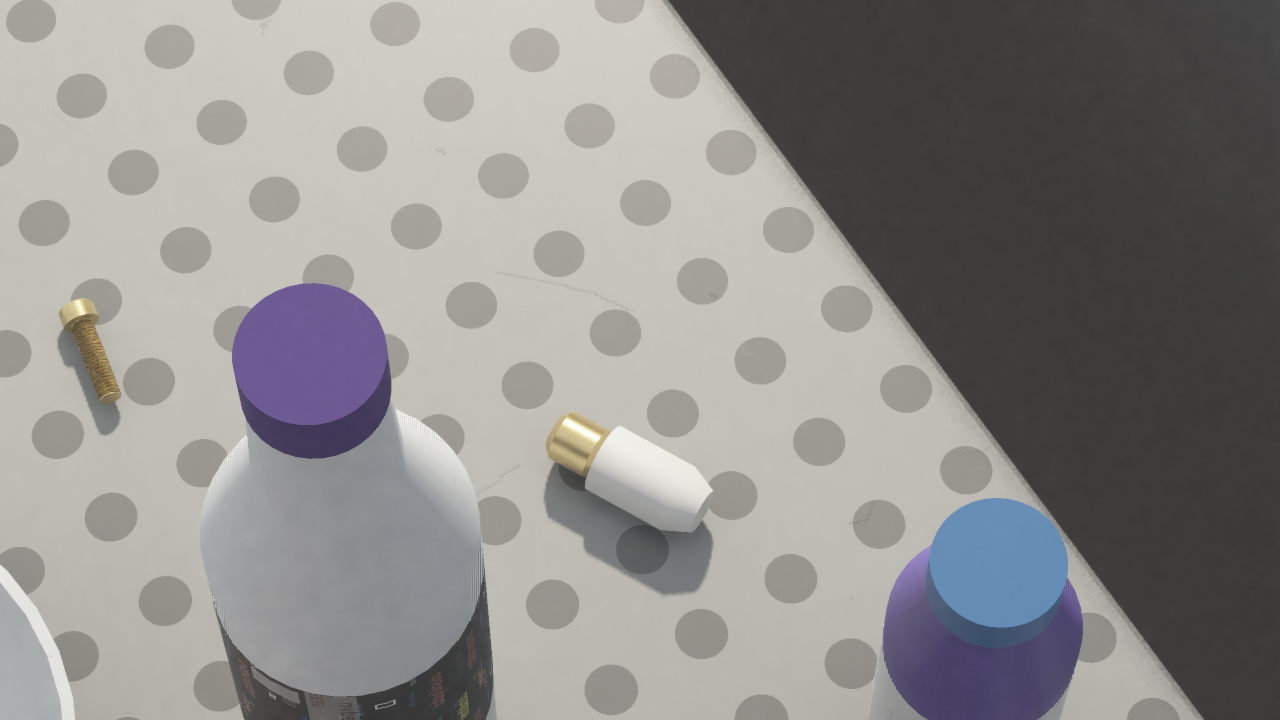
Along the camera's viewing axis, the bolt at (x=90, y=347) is 1037 mm out.
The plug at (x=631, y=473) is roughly 18 mm across.
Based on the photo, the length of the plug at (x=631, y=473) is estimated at 44 mm.
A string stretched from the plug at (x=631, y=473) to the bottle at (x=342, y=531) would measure 187 mm.
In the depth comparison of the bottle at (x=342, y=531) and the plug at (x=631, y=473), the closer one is the bottle.
